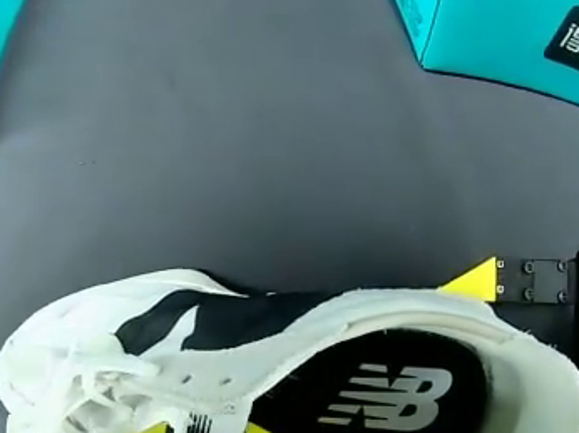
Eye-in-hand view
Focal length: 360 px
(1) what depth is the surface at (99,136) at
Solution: Approximately 22.8 centimetres
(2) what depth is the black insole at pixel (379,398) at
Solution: Approximately 13.9 centimetres
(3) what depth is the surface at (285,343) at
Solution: Approximately 9.5 centimetres
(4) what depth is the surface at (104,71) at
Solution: Approximately 24.3 centimetres
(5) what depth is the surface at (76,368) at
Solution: Approximately 10.3 centimetres
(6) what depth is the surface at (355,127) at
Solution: Approximately 21.0 centimetres
